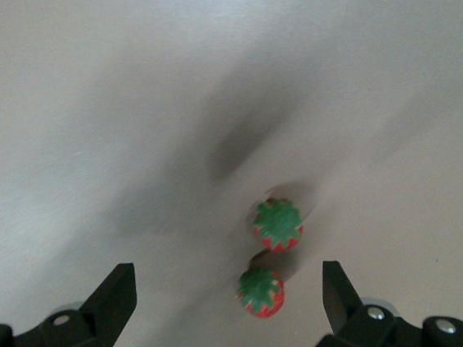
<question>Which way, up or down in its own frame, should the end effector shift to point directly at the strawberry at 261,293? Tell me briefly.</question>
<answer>It's down in the gripper's frame.</answer>
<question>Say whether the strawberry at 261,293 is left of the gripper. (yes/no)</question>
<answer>No</answer>
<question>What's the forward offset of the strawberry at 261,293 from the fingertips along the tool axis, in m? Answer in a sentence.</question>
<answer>To be level with the strawberry at 261,293, the gripper must still advance 0.037 m.</answer>
